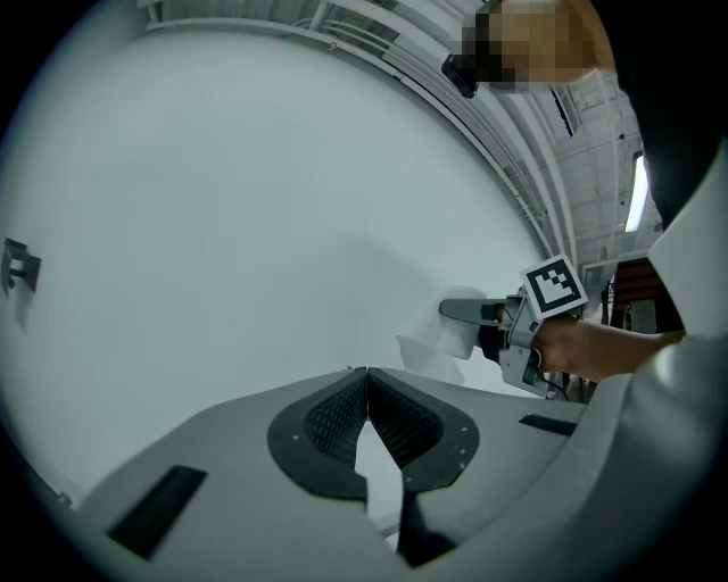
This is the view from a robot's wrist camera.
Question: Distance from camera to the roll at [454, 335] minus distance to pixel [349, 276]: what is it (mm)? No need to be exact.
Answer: -164 mm

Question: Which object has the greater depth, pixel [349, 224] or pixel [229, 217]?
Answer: pixel [349, 224]

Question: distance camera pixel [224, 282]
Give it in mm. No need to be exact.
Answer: 271 mm

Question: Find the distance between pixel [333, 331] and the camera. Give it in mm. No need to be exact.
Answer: 364 mm

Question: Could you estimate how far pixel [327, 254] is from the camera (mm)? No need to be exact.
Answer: 376 mm

